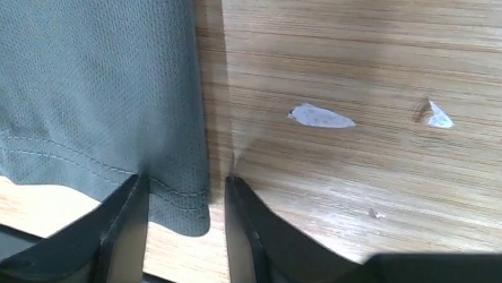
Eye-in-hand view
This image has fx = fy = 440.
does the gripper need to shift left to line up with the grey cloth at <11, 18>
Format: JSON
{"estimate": true}
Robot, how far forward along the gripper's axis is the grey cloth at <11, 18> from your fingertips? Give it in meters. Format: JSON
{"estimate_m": 0.037}
